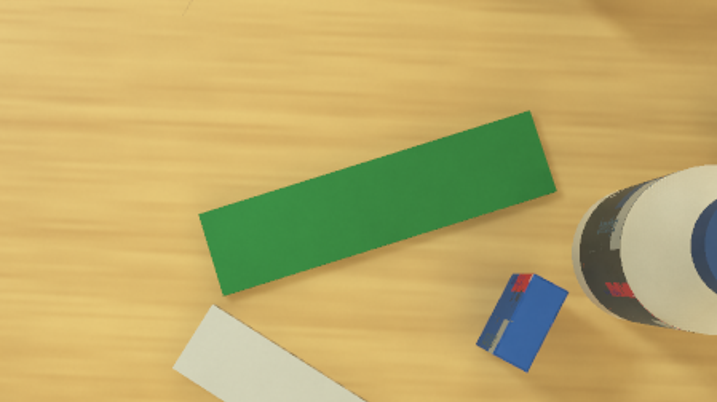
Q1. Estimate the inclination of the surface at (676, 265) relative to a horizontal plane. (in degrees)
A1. 66

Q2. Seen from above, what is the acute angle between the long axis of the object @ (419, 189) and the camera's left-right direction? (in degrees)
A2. 18

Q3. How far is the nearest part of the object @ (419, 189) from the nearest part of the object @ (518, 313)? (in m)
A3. 0.023

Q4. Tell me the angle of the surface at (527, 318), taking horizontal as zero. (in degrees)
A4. 0

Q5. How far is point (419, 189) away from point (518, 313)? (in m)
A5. 0.071

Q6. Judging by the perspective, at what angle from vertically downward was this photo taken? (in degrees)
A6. 4

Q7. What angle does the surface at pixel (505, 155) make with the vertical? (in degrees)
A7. 90

